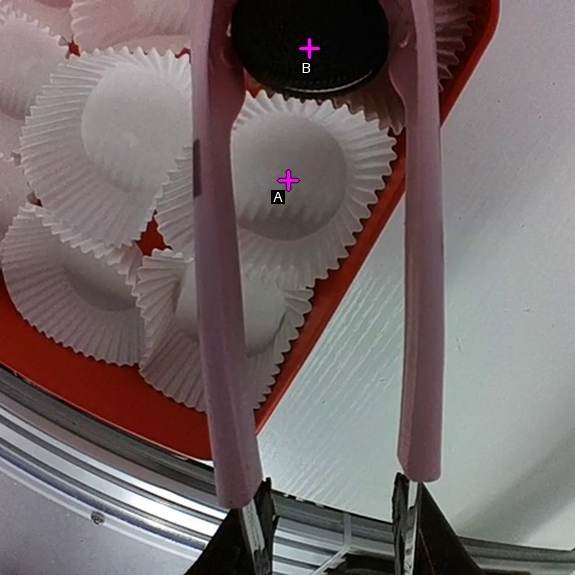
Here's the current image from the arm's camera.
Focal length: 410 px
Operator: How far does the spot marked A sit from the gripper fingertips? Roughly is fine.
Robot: 94 millimetres
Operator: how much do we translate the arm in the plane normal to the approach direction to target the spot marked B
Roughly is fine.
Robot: 5 millimetres left, then 102 millimetres up
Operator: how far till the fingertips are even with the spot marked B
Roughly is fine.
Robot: 51 millimetres
